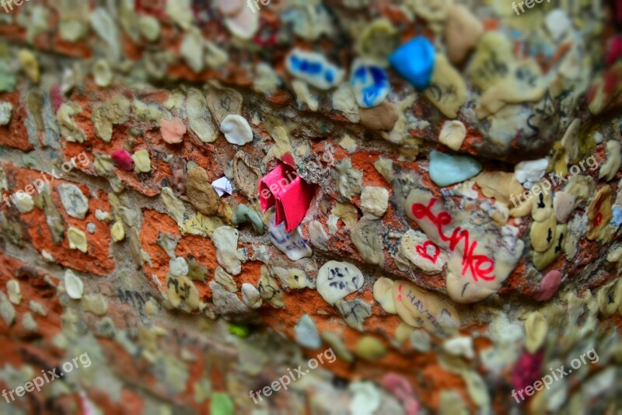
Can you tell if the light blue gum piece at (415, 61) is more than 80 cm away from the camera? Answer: no
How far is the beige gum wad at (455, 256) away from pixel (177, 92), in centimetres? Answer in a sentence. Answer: The distance is about 20.7 cm.
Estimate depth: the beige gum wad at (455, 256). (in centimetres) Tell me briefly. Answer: Close to 59.6 cm.
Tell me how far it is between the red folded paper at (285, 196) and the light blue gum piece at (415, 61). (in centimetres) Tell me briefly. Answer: Looks like 13.1 cm.
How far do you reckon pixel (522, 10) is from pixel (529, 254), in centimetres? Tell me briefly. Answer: About 13.7 cm, straight-line.
